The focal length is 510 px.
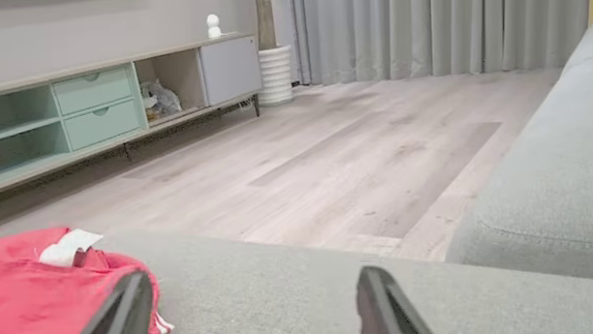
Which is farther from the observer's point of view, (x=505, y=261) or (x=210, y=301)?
(x=505, y=261)

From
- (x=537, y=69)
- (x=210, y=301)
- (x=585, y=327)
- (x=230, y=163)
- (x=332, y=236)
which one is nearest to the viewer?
(x=585, y=327)

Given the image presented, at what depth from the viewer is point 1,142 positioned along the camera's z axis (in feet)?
6.90

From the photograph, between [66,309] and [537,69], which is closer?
[66,309]

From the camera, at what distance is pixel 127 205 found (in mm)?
1879

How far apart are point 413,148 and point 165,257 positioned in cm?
167.7

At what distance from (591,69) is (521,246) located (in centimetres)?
85.7

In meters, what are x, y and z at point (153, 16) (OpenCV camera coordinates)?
(-0.793, -0.824, 2.901)

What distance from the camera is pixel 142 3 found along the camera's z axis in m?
2.84

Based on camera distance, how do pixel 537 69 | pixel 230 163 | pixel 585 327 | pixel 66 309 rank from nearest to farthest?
pixel 585 327 → pixel 66 309 → pixel 230 163 → pixel 537 69

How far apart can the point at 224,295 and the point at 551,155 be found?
49.7cm

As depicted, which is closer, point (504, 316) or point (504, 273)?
point (504, 316)

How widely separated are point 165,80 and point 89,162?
2.032 ft

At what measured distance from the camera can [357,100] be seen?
3.18 meters

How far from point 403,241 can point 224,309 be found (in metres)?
0.97

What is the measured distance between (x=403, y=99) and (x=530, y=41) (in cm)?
91.8

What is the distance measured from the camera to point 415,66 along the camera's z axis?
12.087ft

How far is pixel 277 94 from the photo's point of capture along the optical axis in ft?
11.22

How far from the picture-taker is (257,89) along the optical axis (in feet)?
10.20

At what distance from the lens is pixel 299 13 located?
13.126ft

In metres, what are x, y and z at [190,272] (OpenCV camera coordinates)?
(-0.097, 0.096, 0.454)

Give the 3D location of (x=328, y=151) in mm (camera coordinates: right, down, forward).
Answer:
(129, -60, 2216)

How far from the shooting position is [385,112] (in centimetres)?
278.0
